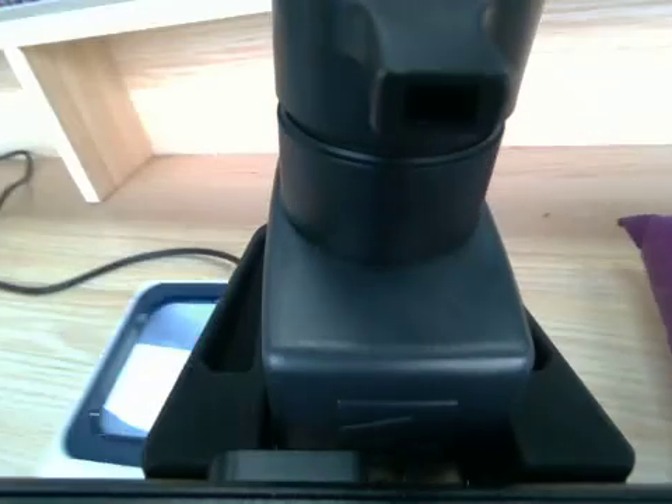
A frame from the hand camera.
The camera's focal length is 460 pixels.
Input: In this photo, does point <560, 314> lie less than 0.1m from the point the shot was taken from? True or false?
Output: false
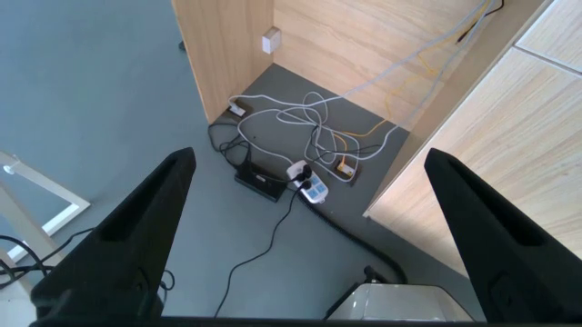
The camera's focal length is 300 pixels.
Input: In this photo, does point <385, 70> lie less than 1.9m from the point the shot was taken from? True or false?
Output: true
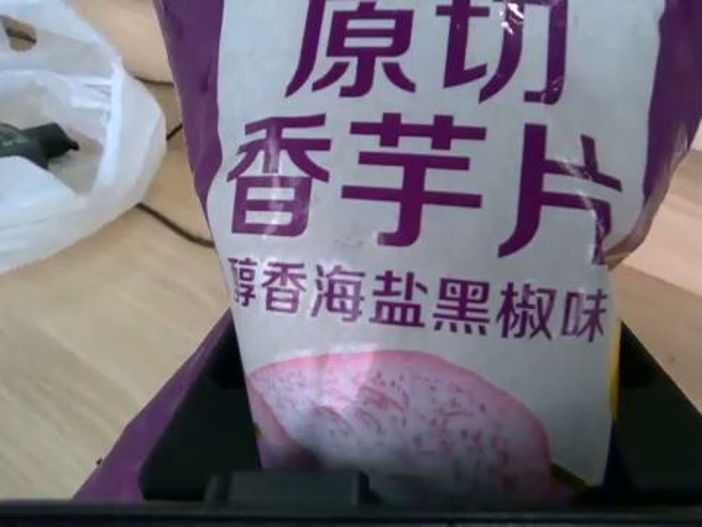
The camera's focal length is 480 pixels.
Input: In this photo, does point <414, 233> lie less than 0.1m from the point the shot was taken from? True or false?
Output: true
